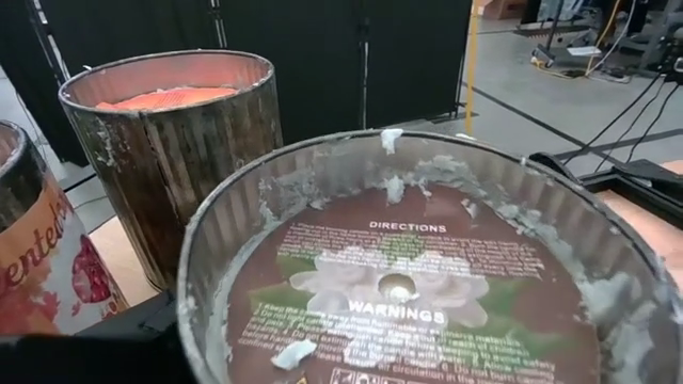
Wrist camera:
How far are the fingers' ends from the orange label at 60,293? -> Distance is 8.5 centimetres.
